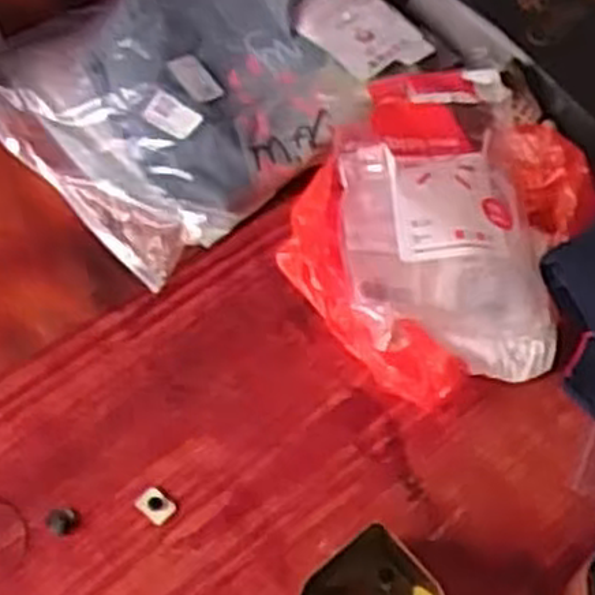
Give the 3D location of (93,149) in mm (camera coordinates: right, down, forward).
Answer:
(-186, -135, 976)

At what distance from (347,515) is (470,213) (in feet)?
0.864

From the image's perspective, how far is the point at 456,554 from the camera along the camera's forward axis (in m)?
0.791

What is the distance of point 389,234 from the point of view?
0.886 meters

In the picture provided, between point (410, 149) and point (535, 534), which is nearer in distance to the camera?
point (535, 534)

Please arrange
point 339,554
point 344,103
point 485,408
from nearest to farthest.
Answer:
point 339,554 < point 485,408 < point 344,103

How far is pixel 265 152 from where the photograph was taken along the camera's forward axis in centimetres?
94.9

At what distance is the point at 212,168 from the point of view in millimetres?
939

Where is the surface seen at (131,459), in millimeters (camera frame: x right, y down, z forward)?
(-132, 130, 831)

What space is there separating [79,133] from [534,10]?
1.481 ft

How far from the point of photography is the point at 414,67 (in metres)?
0.992

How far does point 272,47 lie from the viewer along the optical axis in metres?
0.995

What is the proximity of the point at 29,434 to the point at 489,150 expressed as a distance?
0.464 metres

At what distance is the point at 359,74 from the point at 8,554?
0.541 m

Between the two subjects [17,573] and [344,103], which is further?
[344,103]

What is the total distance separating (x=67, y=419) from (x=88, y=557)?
0.117 m

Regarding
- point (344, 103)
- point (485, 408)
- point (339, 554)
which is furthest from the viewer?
point (344, 103)

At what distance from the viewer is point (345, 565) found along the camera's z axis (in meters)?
0.765

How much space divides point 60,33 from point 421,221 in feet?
1.358

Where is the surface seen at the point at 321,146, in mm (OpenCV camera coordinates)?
(22, -136, 940)

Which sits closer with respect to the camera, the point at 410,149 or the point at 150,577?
the point at 150,577

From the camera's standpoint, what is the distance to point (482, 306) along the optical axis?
84.0 centimetres

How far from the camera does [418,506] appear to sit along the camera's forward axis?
80.9cm
